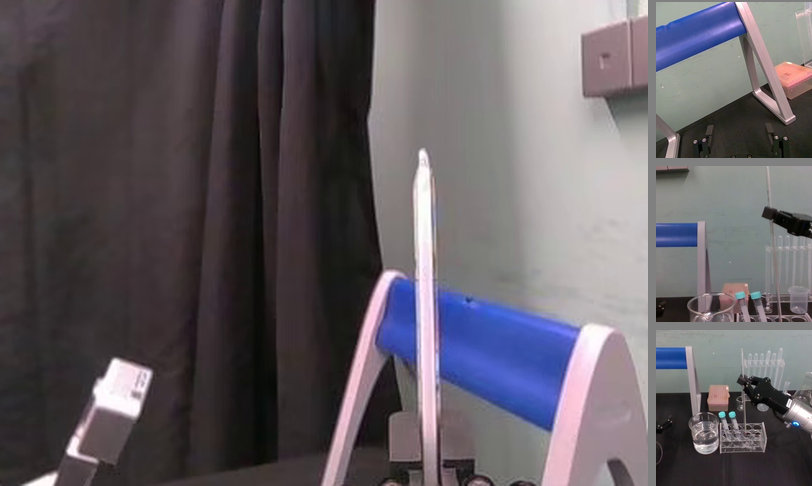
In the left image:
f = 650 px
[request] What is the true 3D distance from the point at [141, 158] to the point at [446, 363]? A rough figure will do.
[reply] 0.90m
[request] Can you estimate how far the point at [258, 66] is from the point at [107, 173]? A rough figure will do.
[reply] 0.37m
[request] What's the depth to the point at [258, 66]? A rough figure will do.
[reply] 1.11m
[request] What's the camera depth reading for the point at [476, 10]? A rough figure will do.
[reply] 1.11m
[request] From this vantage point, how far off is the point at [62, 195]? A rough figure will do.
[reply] 1.27m
